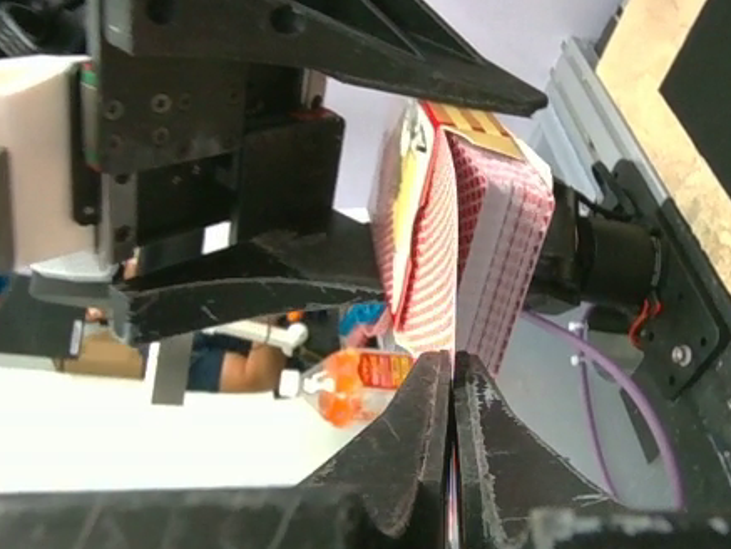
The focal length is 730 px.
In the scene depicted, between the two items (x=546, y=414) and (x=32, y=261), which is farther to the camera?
(x=546, y=414)

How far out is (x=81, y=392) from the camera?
293.8cm

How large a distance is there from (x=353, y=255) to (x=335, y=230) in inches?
0.89

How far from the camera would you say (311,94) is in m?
0.270

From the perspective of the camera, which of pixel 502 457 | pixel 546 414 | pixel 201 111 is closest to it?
pixel 502 457

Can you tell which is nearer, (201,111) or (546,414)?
(201,111)

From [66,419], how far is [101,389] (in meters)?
0.167

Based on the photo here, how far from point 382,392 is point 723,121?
0.513 metres

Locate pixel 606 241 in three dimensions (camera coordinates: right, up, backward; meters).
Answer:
(0.167, 0.023, -0.486)

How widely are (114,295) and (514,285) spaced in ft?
0.404

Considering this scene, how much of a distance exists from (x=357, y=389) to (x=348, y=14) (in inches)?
26.14

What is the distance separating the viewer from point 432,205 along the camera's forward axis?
19.5 centimetres

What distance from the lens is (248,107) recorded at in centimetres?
24.9

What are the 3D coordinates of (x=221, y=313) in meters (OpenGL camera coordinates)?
(-0.046, -0.013, -0.244)

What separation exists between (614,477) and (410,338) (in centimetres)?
38.9

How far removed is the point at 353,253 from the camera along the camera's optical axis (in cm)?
26.4

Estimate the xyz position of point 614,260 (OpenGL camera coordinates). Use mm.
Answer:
(173, 10, -487)

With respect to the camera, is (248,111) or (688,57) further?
(688,57)

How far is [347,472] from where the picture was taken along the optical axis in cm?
8.5

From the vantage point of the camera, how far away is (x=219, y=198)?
0.259m

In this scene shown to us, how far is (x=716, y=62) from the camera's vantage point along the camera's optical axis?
0.480 m

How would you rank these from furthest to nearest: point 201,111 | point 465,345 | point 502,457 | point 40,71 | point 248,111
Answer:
point 248,111 → point 201,111 → point 40,71 → point 465,345 → point 502,457

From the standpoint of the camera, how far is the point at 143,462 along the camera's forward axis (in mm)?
2790
